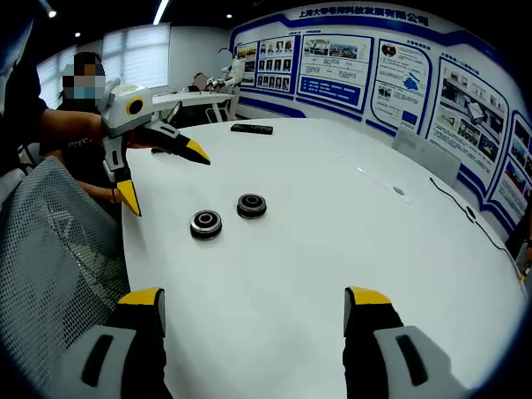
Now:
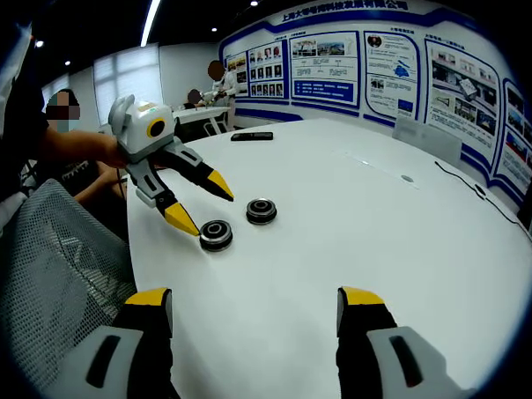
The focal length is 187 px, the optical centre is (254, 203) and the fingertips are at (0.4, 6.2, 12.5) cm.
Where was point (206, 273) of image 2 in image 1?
[194, 262]
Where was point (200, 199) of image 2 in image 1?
[193, 186]
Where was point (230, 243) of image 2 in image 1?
[218, 234]
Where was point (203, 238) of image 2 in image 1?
[193, 226]
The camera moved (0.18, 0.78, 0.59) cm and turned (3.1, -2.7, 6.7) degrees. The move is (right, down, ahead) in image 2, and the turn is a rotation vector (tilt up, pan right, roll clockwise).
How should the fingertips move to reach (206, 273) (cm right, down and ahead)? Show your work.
Same point in image 1: (194, 262)
Lens distortion: small
Without the rotation = (194, 262) rotated by (-3.1, 2.7, -6.7) degrees = (210, 279)
Shift in y = 279 − 273 = 6 px, too small to triangulate
Depth by eye ≈ 19.8 cm
Right of the camera ≈ -5.5 cm
Down from the camera ≈ 8.0 cm
From the fingertips = (right, down, depth) − fingertips = (-5.5, 8.0, 19.8) − (0.4, 6.2, 12.5) = (-5.9, 1.8, 7.3) cm
Between the fingers? no
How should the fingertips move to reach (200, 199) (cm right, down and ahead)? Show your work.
Same point in image 1: (193, 186)
Lens distortion: small
Without the rotation = (193, 186) rotated by (-3.1, 2.7, -6.7) degrees = (202, 203)
Shift in y = 203 − 199 = 4 px, too small to triangulate
Depth by eye ≈ 32.9 cm
Right of the camera ≈ -9.8 cm
Down from the camera ≈ -0.7 cm
From the fingertips = (right, down, depth) − fingertips = (-9.8, -0.7, 32.9) − (0.4, 6.2, 12.5) = (-10.2, -6.9, 20.4) cm
Between the fingers? no
